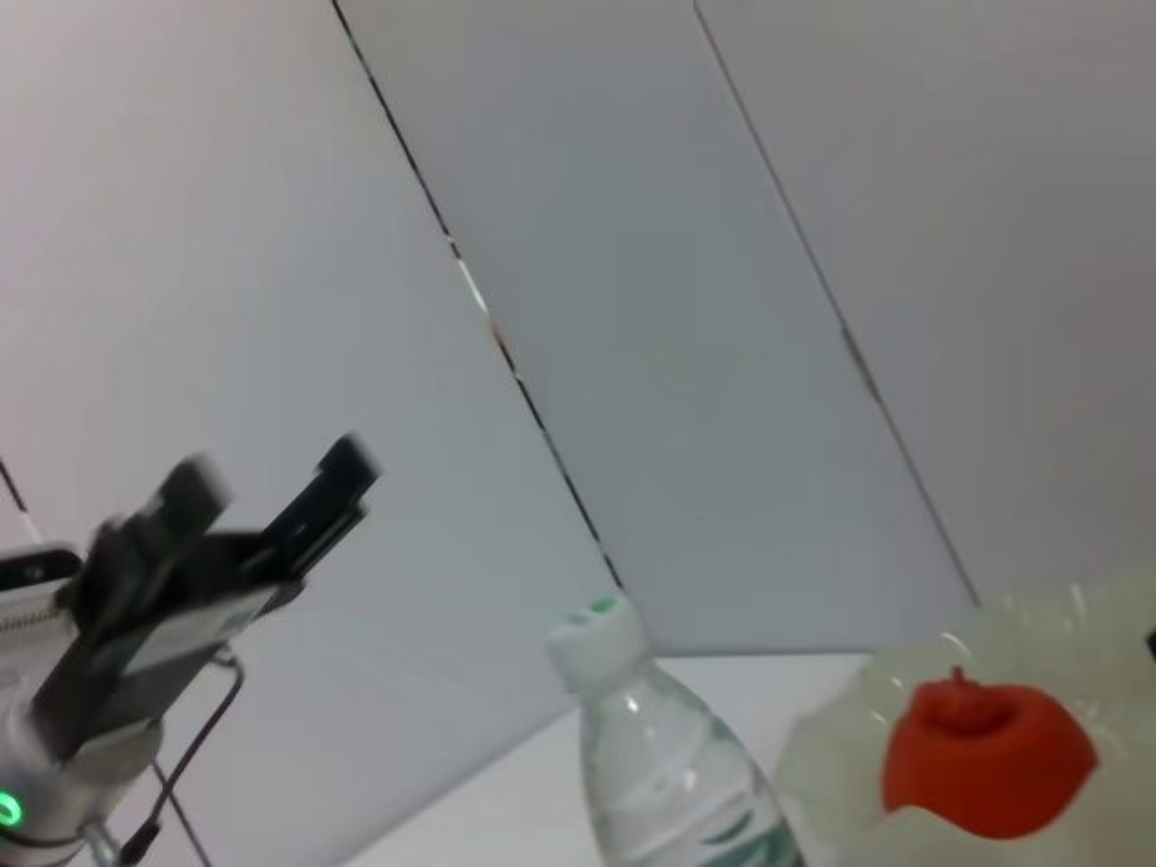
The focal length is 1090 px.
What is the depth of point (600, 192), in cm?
78.1
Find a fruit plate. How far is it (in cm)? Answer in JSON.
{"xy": [1070, 642], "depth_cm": 52.8}
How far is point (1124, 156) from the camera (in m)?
0.470
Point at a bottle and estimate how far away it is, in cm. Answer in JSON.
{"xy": [676, 793], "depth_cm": 34.0}
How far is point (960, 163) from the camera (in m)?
0.536
